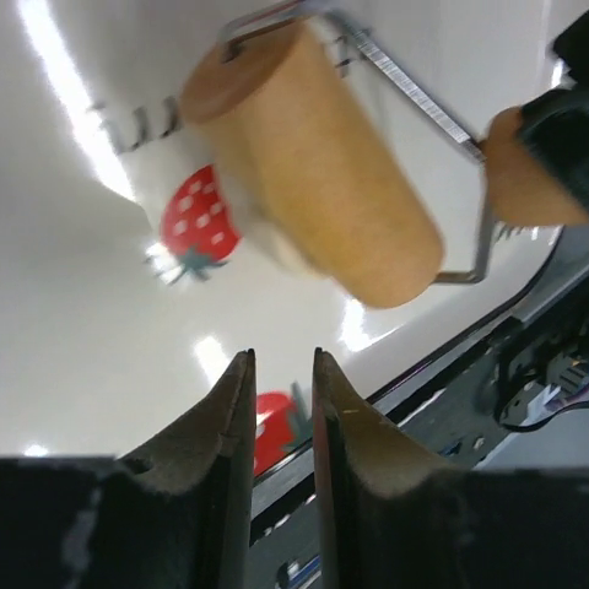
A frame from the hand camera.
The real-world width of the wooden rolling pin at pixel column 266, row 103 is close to 3.7 cm.
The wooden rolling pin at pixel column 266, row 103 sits 12.3 cm from the camera.
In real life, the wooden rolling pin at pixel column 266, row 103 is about 9.0 cm long.
